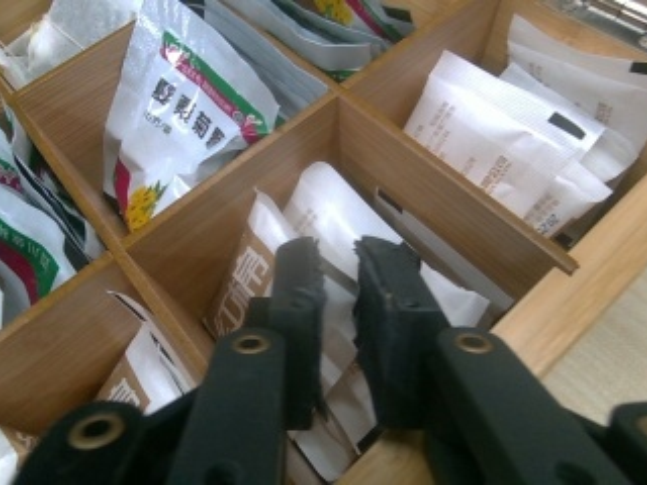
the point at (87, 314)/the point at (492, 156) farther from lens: The point at (492, 156).
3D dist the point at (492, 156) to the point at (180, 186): 9.1 cm.
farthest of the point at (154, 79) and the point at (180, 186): The point at (154, 79).
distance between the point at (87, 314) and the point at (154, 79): 7.8 cm.
